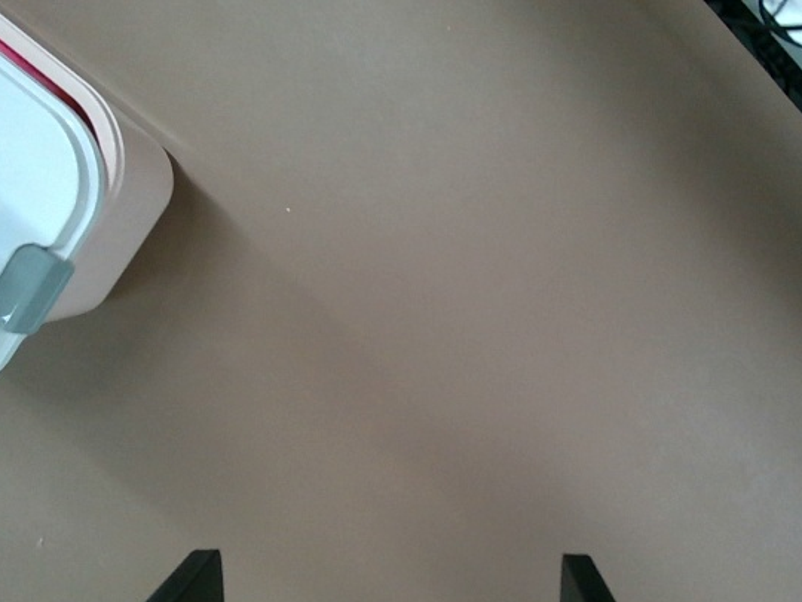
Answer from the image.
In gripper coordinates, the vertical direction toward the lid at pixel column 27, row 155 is up.
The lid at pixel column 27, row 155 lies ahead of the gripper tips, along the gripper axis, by 249 millimetres.
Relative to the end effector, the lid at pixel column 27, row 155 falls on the left.
